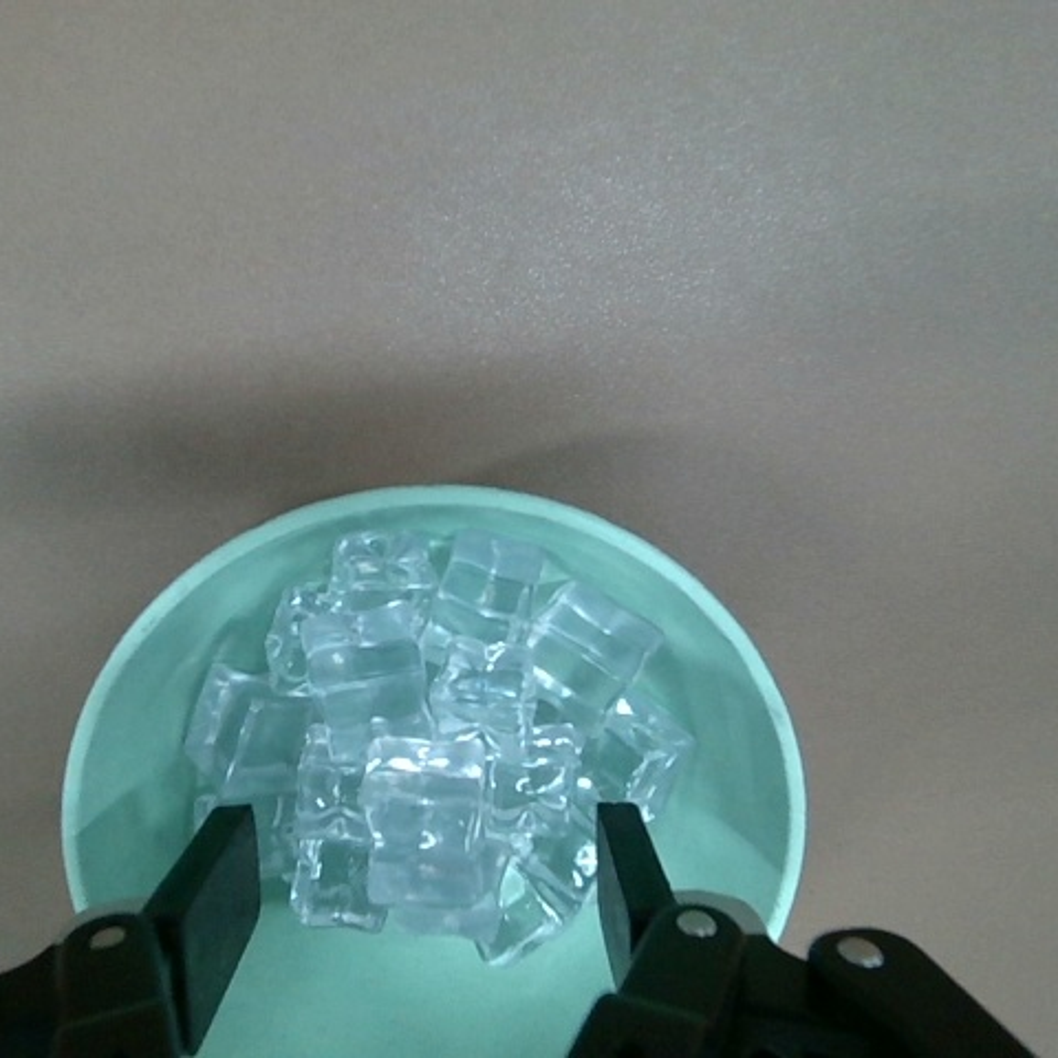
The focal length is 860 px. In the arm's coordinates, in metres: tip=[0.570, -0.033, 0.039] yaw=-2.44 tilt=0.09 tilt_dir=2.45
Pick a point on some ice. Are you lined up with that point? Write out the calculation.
Ice: pixel (441, 704)
Where the gripper would land: (428, 795)
Offset right in the image: about 0.004 m
Offset up in the image: about 0.020 m
Image right, in the arm's axes = (cos(yaw), sin(yaw)) = (cos(-2.44), sin(-2.44)) = (-0.764, -0.645)
Image up, in the arm's axes = (-sin(yaw), cos(yaw)) = (0.645, -0.764)
Move = offset right * image right + offset up * image up = 0.004 * (-0.764, -0.645) + 0.020 * (0.645, -0.764) = (0.010, -0.018) m
New position = tip + move = (0.570, -0.033) + (0.010, -0.018) = (0.580, -0.051) m
Distance to move = sqrt(0.010^2 + (-0.018)^2) = 0.021 m
Lined up (within 0.02 m)? 0.021 >= 0.02, so no
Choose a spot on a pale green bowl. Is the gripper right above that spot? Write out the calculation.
Pale green bowl: pixel (126, 726)
Where the gripper would land: (428, 795)
Offset right in the image: about -0.055 m
Offset up in the image: about 0.025 m
Image right, in the arm's axes = (cos(yaw), sin(yaw)) = (cos(-2.44), sin(-2.44)) = (-0.764, -0.645)
Image up, in the arm's axes = (-sin(yaw), cos(yaw)) = (0.645, -0.764)
Move = offset right * image right + offset up * image up = -0.055 * (-0.764, -0.645) + 0.025 * (0.645, -0.764) = (0.058, 0.016) m
New position = tip + move = (0.570, -0.033) + (0.058, 0.016) = (0.628, -0.017) m
Distance to move = sqrt(0.058^2 + 0.016^2) = 0.060 m
Lined up (within 0.02 m)? 0.060 >= 0.02, so no
